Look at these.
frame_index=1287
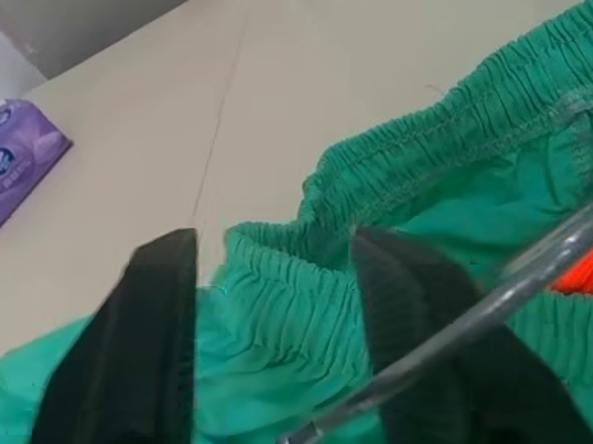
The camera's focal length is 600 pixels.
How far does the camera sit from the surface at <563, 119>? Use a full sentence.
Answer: The surface at <563, 119> sits 20 centimetres from the camera.
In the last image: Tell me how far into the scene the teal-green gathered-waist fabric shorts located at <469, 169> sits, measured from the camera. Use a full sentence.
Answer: The photo places the teal-green gathered-waist fabric shorts located at <469, 169> at a depth of 21 centimetres.
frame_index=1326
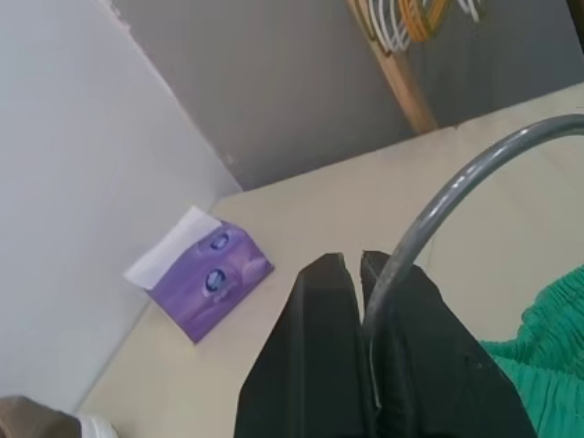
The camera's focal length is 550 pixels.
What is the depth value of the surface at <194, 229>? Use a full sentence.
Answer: The distance from the camera to the surface at <194, 229> is 64 centimetres.
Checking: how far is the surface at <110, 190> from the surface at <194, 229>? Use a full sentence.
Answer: The distance from the surface at <110, 190> to the surface at <194, 229> is 16 centimetres.
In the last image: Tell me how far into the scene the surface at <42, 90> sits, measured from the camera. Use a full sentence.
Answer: The camera sees the surface at <42, 90> at a depth of 68 centimetres.
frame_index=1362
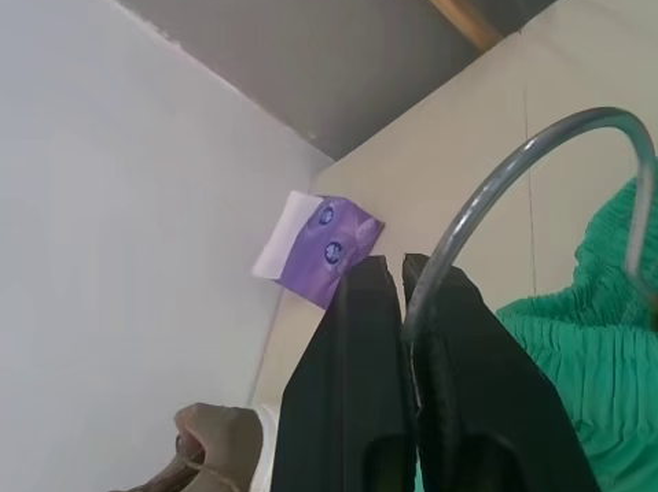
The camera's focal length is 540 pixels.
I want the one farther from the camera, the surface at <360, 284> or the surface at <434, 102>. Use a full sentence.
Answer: Depth comparison of the surface at <360, 284> and the surface at <434, 102>: the farther is the surface at <434, 102>.
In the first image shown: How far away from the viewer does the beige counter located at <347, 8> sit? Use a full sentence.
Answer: The photo places the beige counter located at <347, 8> at a depth of 44 centimetres.
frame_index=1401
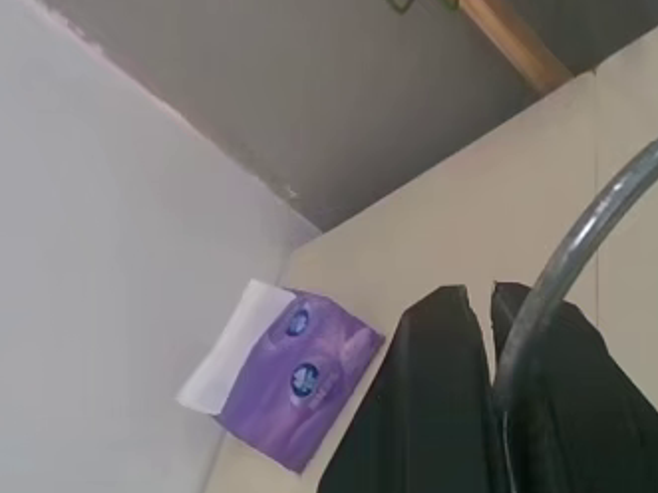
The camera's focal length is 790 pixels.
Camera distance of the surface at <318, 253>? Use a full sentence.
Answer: The surface at <318, 253> has a depth from the camera of 82 centimetres.
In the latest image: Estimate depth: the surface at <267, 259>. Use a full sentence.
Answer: As far as I can tell, the surface at <267, 259> is 85 centimetres from the camera.
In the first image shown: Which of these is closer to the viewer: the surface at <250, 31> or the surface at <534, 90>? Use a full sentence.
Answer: Of the surface at <250, 31> and the surface at <534, 90>, the shallower in depth is the surface at <534, 90>.
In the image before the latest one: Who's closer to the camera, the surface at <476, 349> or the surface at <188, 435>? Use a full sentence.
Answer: In the depth comparison of the surface at <476, 349> and the surface at <188, 435>, the closer one is the surface at <476, 349>.
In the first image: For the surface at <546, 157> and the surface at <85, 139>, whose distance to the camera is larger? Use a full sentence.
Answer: Depth comparison of the surface at <546, 157> and the surface at <85, 139>: the farther is the surface at <85, 139>.
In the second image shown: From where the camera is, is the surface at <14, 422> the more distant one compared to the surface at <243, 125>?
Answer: no
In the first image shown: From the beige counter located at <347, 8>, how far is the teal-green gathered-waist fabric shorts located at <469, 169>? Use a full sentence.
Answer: From the beige counter located at <347, 8> to the teal-green gathered-waist fabric shorts located at <469, 169> it is 27 centimetres.
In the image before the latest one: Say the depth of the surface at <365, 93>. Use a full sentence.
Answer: From where the picture was taken, the surface at <365, 93> is about 82 centimetres away.
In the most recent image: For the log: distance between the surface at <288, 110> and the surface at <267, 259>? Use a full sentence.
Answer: The surface at <267, 259> lies at a distance from the surface at <288, 110> of about 16 centimetres.
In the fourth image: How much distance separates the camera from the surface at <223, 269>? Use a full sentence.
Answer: From the lens, the surface at <223, 269> is about 81 centimetres away.
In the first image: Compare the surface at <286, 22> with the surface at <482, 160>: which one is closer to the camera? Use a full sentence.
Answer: In the depth comparison of the surface at <286, 22> and the surface at <482, 160>, the closer one is the surface at <482, 160>.
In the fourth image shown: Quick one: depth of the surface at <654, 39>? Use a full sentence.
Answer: The surface at <654, 39> sits 57 centimetres from the camera.
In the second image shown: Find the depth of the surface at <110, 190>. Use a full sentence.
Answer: The surface at <110, 190> has a depth from the camera of 72 centimetres.
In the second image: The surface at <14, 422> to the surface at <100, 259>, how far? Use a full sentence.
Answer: Measured in 3D, the distance from the surface at <14, 422> to the surface at <100, 259> is 27 centimetres.
